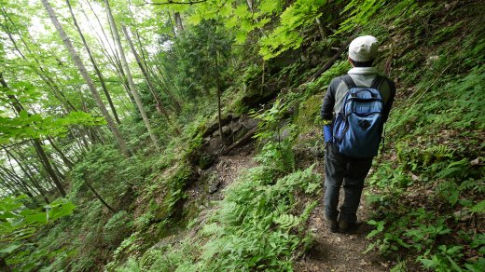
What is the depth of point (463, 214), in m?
2.400
